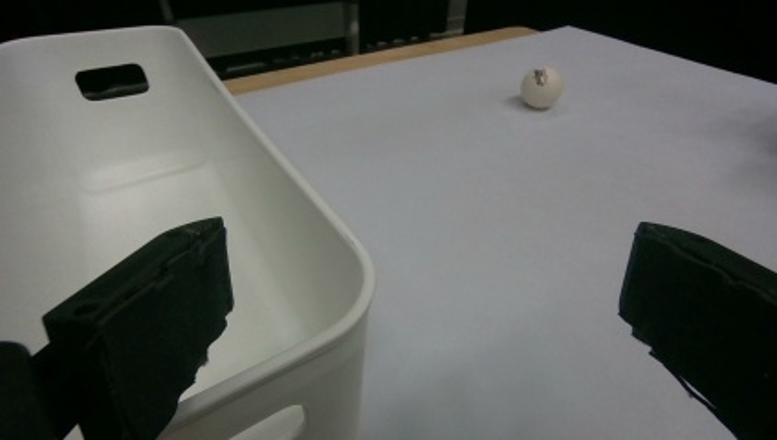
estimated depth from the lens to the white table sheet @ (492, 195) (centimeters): 29.3
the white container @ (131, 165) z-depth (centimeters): 29.4
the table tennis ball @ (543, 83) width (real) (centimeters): 3.8
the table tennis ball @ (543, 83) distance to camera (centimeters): 38.4
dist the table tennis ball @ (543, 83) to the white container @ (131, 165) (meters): 0.365
